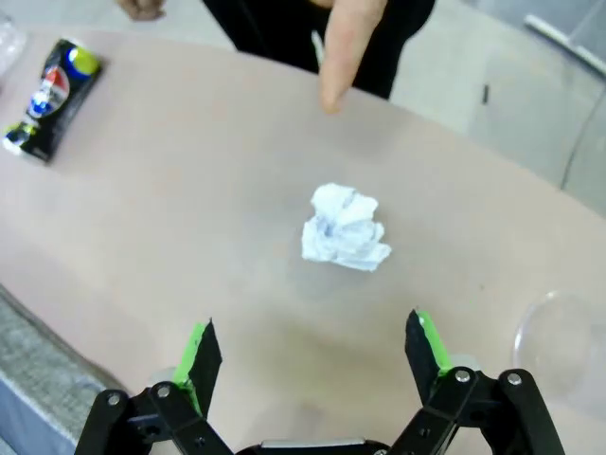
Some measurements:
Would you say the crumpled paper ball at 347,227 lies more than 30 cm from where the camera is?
no
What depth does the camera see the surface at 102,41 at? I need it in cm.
approx. 26.8 cm
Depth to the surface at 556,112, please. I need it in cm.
approx. 108.8 cm
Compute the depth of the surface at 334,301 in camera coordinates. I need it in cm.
approx. 22.5 cm
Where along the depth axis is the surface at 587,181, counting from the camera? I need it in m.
approx. 1.049 m
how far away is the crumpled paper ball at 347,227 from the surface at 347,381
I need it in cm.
approx. 10.6 cm
